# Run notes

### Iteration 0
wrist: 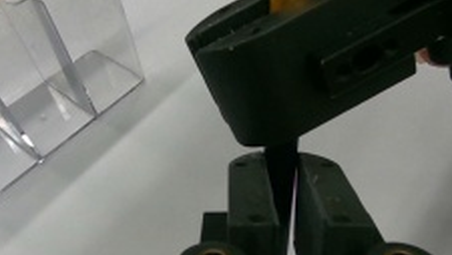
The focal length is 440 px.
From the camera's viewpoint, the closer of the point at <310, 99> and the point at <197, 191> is the point at <310, 99>.

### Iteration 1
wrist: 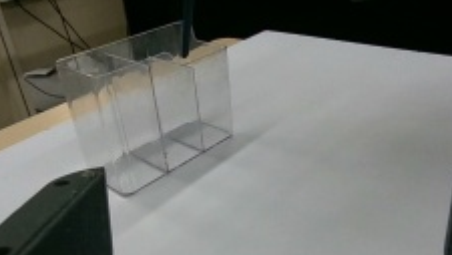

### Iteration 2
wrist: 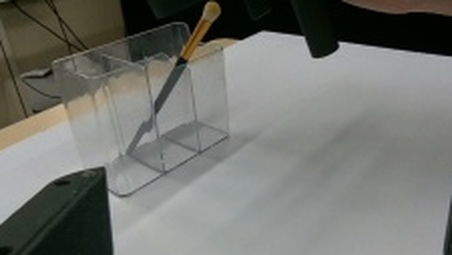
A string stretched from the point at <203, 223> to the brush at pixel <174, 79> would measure 115 millimetres.
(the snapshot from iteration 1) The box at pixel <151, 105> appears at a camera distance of 334 millimetres.
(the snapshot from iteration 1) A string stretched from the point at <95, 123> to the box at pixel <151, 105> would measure 44 millimetres.
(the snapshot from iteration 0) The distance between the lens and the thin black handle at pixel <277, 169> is 88 millimetres.
